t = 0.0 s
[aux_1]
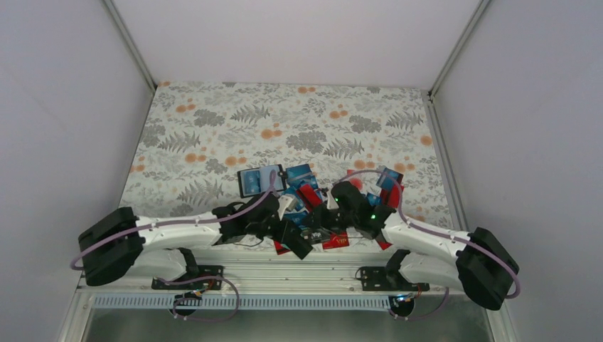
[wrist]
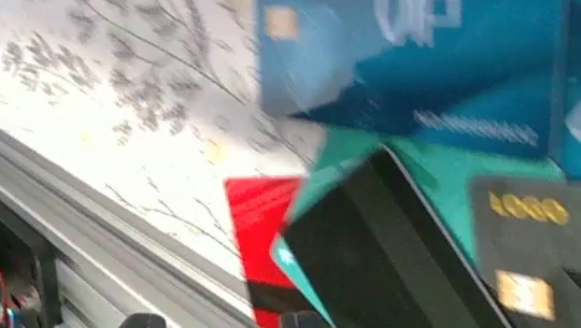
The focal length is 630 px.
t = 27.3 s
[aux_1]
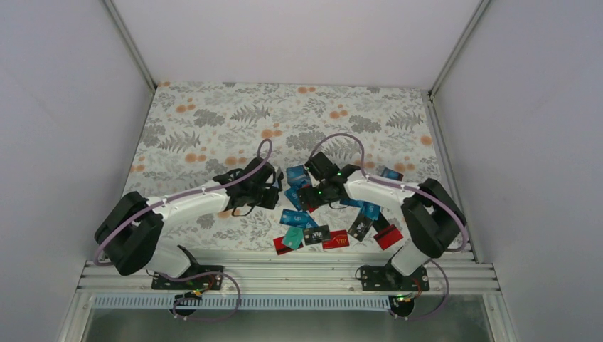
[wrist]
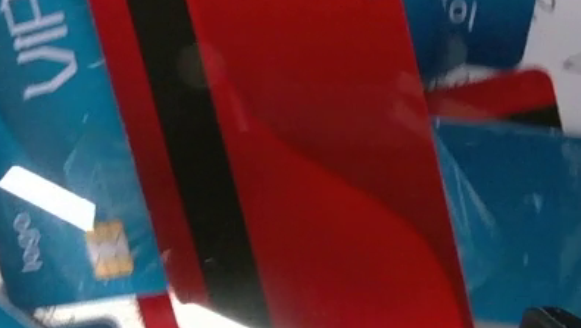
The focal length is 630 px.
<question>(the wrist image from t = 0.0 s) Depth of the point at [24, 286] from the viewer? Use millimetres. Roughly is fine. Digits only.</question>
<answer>366</answer>
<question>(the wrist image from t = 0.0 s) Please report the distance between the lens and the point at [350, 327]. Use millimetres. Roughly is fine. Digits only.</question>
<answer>188</answer>
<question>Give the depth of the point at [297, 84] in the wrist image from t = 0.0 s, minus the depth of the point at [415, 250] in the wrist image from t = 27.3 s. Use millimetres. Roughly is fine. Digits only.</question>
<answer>58</answer>
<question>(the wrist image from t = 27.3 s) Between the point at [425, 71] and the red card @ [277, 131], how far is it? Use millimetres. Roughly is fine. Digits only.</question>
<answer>28</answer>
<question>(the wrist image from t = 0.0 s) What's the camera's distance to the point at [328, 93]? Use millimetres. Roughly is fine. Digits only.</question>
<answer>170</answer>
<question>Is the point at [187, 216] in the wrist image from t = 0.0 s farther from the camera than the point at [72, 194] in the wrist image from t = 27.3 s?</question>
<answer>yes</answer>
